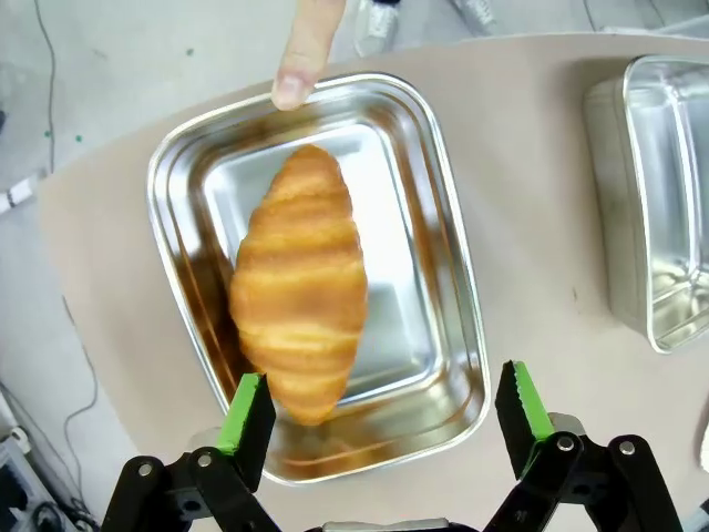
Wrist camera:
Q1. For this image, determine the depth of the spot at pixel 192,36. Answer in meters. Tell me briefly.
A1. I'd say 0.97 metres.

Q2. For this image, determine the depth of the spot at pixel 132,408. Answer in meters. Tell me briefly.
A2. I'd say 0.23 metres.

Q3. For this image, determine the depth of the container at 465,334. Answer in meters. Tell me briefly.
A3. I'd say 0.19 metres.

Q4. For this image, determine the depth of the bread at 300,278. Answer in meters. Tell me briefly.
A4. I'd say 0.18 metres.

